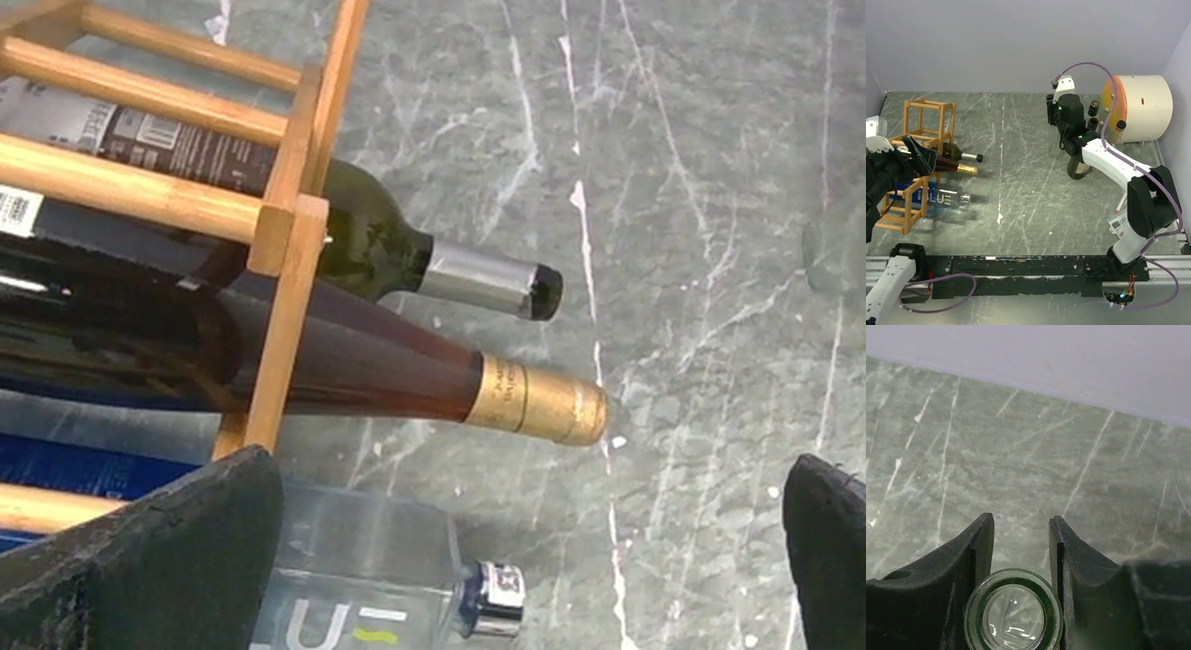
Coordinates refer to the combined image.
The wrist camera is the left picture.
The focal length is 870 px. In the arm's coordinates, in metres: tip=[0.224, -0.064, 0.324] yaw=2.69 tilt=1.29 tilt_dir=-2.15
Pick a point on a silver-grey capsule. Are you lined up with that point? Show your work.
Silver-grey capsule: pixel (480, 278)
Where the gripper would land if lowered vertically: (323, 590)
Offset right in the picture ≈ 0.060 m
Offset up in the picture ≈ 0.150 m
Picture right, in the arm's axes = (cos(yaw), sin(yaw)) = (cos(2.69), sin(2.69)) = (-0.900, 0.436)
Picture up, in the arm's axes = (-sin(yaw), cos(yaw)) = (-0.436, -0.900)
Move = offset right * picture right + offset up * picture up = 0.060 * (-0.900, 0.436) + 0.150 * (-0.436, -0.900) = (-0.119, -0.109) m
New position = tip + move = (0.224, -0.064) + (-0.119, -0.109) = (0.105, -0.173) m
Distance to move = sqrt((-0.119)^2 + (-0.109)^2) = 0.161 m
Lined up (within 0.02 m)? 0.161 >= 0.02, so no
